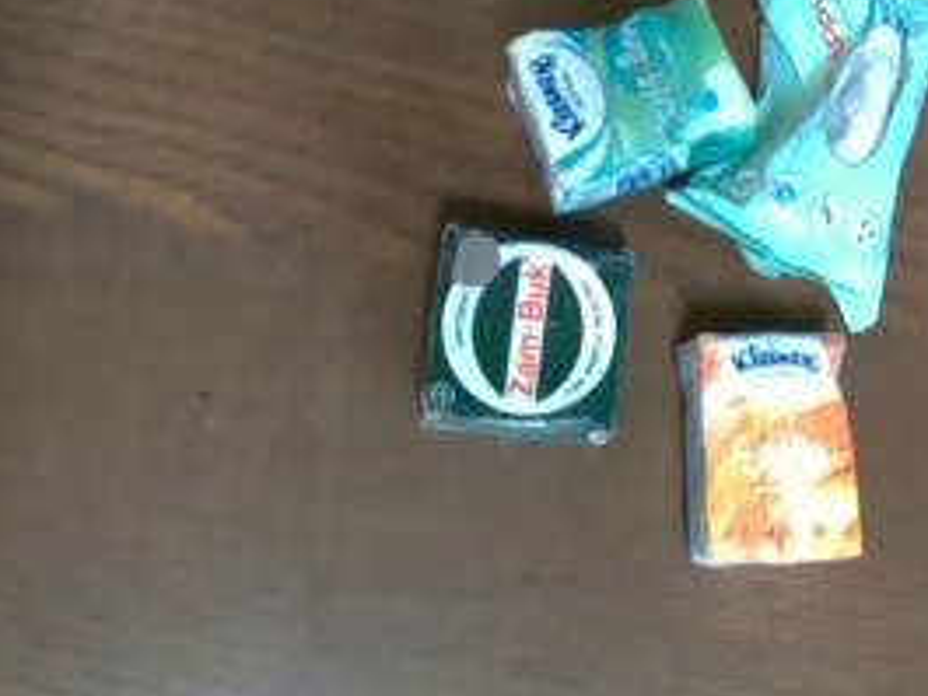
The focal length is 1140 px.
Which horizontal direction does the green box seen at (x=537, y=292) take toward the orange pack in this image, right or left? right
Is the green box seen at (x=537, y=292) narrow enough to go between the gripper's fingers at their full opening of 100 mm? yep
Should the green box seen at (x=537, y=292) go down or up in the frame in order to reach the orange pack? down
Is the width of the orange pack larger than 100 mm? nope
